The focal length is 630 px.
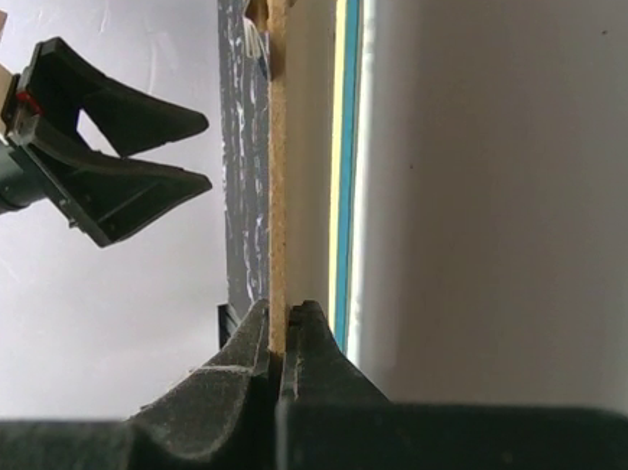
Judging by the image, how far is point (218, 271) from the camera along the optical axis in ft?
2.863

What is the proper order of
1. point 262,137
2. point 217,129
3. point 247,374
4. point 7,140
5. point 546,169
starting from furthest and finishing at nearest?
point 217,129
point 262,137
point 7,140
point 546,169
point 247,374

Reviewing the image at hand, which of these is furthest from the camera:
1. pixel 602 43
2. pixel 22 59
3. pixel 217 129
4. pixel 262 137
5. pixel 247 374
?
pixel 217 129

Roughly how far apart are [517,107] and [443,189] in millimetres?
68

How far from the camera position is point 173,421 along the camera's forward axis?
2.97 inches

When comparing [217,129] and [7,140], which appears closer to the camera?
[7,140]

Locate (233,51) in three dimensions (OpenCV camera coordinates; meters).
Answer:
(-0.095, -0.217, 0.741)

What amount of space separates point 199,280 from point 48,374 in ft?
0.751

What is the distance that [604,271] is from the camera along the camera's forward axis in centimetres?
24.1

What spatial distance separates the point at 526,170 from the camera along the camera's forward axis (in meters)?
0.279

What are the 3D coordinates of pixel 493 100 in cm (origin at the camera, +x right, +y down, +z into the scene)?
(8.4, -6.4, 29.4)

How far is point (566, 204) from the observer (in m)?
0.258

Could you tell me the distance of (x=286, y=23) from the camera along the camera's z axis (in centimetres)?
10.9

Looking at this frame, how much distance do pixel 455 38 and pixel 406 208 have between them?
10.3 cm

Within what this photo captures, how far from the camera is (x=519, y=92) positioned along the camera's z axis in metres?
0.278

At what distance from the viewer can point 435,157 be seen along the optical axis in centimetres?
34.1

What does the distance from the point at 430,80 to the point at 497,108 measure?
5.6 cm

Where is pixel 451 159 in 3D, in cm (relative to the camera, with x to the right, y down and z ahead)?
(7.2, -4.0, 32.8)

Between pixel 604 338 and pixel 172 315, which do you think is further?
pixel 172 315

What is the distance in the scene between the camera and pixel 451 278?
13.20 inches

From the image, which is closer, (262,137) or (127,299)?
(262,137)

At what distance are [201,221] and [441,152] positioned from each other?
0.559 metres

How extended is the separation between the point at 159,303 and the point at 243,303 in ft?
0.436
